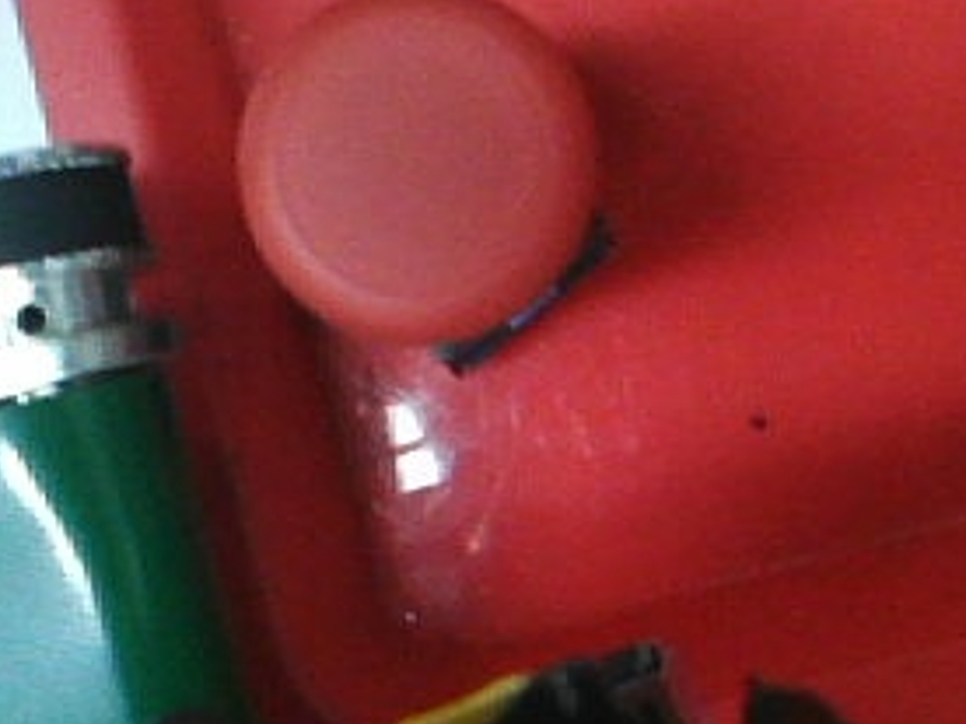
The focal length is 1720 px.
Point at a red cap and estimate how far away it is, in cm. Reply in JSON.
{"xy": [418, 138], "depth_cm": 18.1}
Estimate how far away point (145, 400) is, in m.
0.195
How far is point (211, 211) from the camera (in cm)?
23.6
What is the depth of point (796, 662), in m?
0.232
